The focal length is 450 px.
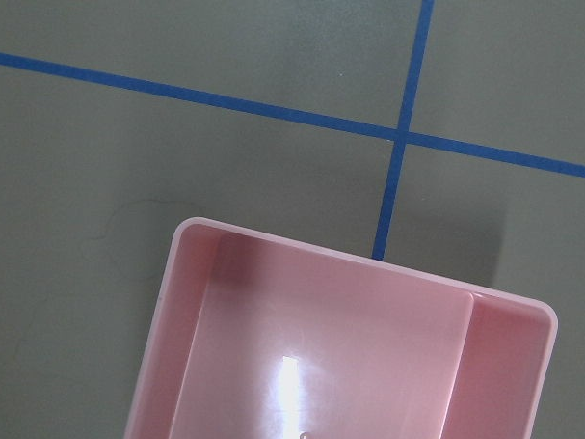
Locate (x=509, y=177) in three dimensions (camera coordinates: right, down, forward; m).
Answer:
(0.184, -0.036, 0.375)

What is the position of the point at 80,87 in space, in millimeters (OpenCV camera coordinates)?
(-181, -113, 381)

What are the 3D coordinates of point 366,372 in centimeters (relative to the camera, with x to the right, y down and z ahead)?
(6.3, 13.0, 37.7)

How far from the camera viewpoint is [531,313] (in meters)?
0.291

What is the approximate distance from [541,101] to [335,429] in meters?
0.328

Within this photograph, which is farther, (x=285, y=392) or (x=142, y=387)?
(x=285, y=392)

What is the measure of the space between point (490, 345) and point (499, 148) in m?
0.163

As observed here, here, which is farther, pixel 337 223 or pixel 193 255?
pixel 337 223

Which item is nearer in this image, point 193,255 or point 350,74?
point 193,255

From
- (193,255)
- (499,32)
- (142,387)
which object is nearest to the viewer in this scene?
(142,387)

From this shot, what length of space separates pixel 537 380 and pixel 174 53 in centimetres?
36.6

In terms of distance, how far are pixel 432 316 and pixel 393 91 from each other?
19.4 cm

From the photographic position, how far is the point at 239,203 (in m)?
0.380

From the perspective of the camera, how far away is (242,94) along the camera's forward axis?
0.379 metres

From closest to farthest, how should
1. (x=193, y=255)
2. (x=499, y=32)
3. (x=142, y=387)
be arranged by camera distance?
(x=142, y=387), (x=193, y=255), (x=499, y=32)

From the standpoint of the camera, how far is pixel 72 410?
38.4 cm

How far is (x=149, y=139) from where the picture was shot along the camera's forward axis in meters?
0.381

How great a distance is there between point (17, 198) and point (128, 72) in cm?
14.3

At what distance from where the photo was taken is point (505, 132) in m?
0.375

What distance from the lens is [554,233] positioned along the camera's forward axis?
0.375m

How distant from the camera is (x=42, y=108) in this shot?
0.382m

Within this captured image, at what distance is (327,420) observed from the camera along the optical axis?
1.240ft

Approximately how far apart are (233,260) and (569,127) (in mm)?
307
